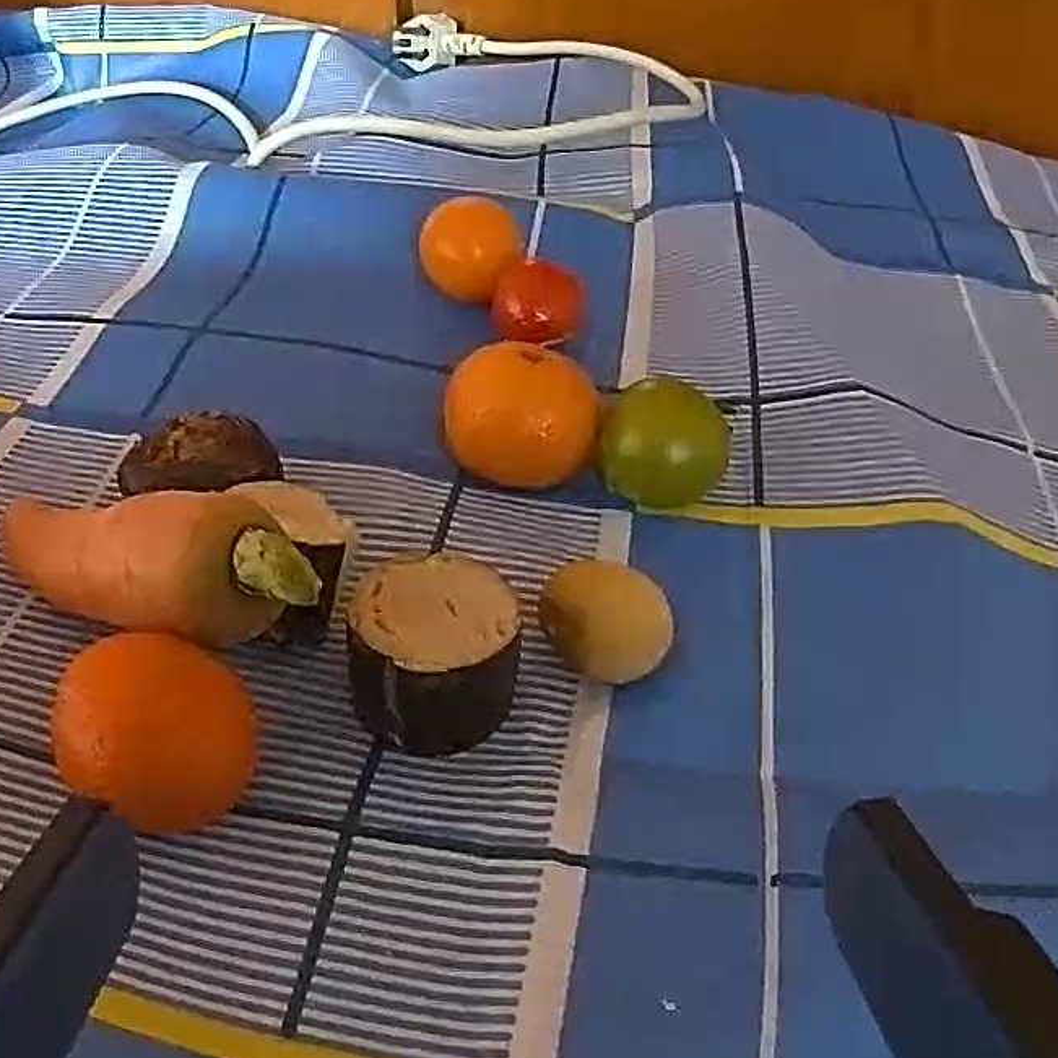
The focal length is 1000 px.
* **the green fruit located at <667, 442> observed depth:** 24 cm
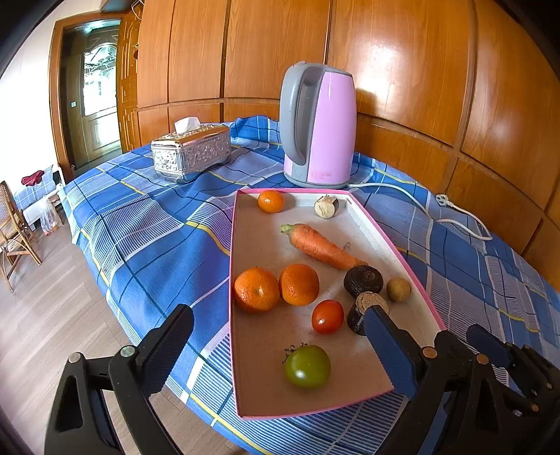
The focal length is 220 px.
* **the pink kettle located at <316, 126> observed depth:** 32 cm
